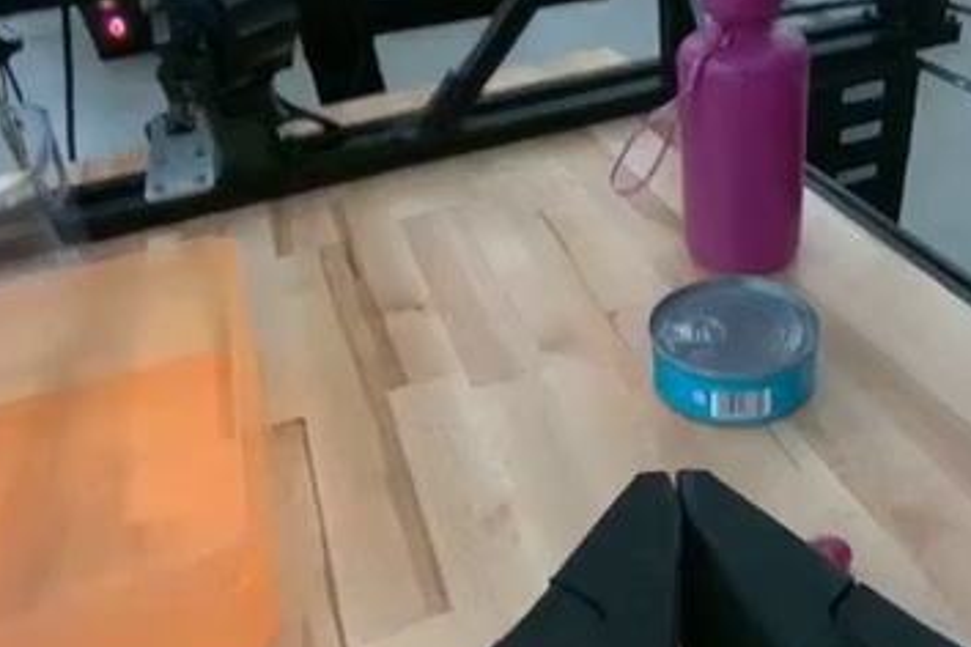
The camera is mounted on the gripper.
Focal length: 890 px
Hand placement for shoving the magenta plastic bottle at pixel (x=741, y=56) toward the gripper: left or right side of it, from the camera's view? Right.
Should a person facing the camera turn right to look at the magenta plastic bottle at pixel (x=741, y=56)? No.
